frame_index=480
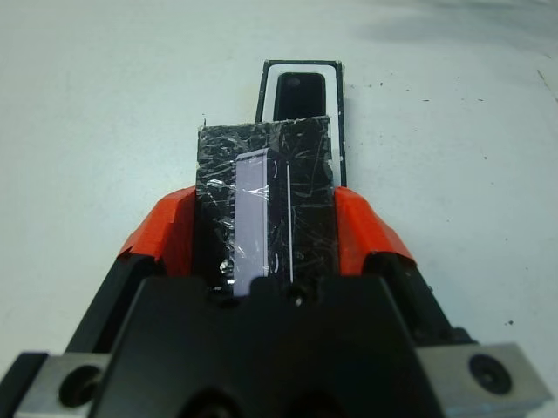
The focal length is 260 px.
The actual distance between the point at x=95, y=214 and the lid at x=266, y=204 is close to 0.114 m.
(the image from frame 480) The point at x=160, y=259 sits 0.079 m from the camera.
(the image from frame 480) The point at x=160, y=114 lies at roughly 0.189 m from the camera.
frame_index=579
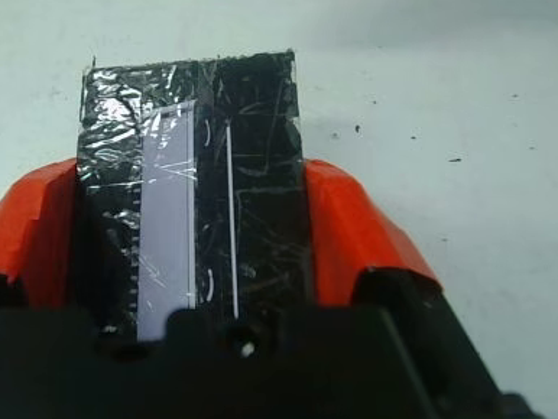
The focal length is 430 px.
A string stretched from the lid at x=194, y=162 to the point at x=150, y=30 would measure 0.083 m.
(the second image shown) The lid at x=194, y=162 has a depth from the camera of 0.108 m.
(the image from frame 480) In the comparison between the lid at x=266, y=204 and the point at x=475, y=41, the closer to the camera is the lid at x=266, y=204.
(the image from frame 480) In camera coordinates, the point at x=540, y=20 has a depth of 0.208 m.
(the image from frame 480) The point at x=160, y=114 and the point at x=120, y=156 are 0.042 m apart.
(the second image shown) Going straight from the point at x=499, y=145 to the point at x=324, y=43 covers 0.066 m.
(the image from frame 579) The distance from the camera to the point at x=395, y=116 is 0.152 m.
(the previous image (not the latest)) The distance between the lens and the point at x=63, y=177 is 0.171 m.
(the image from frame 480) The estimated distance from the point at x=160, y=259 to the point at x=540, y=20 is 0.353 m.
